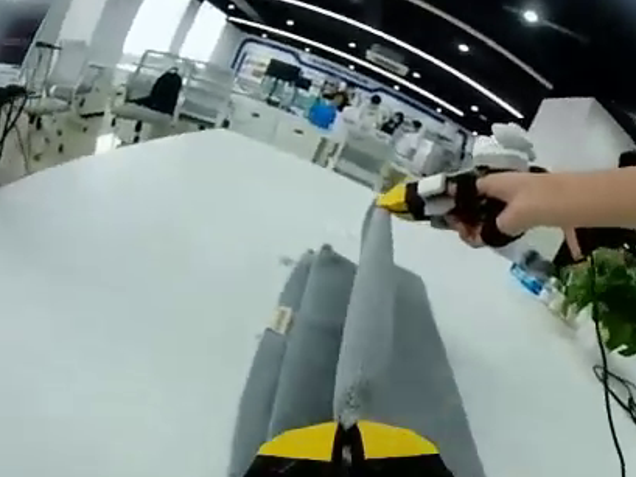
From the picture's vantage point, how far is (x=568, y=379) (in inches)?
17.01

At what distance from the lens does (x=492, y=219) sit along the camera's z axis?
30.9 cm

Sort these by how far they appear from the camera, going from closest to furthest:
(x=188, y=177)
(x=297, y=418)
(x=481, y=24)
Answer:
(x=297, y=418)
(x=188, y=177)
(x=481, y=24)

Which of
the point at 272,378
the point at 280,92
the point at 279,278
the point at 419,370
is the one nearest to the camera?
the point at 272,378

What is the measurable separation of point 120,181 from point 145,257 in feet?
0.675

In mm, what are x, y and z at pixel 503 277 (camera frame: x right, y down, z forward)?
(554, 108, 877)

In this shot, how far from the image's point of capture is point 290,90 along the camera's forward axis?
556.9 cm

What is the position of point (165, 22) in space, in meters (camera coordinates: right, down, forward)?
(-2.644, -3.636, 4.200)

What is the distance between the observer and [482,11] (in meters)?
2.604

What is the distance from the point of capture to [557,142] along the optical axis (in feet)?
9.281

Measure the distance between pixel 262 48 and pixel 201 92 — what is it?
15.102ft

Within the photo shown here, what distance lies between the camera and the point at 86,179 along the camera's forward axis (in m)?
0.389

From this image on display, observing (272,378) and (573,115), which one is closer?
(272,378)

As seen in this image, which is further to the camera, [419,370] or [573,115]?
[573,115]

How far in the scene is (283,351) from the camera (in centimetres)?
26.7

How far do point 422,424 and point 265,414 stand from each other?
0.136 metres

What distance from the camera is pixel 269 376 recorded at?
0.772 feet

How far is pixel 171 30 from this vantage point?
444.6 cm

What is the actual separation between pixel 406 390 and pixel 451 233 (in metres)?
0.925

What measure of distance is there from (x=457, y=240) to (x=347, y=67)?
596.6cm

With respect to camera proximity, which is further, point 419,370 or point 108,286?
point 419,370

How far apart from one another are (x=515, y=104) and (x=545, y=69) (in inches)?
63.88

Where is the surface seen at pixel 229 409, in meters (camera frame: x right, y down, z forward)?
(-0.062, 0.111, 0.194)
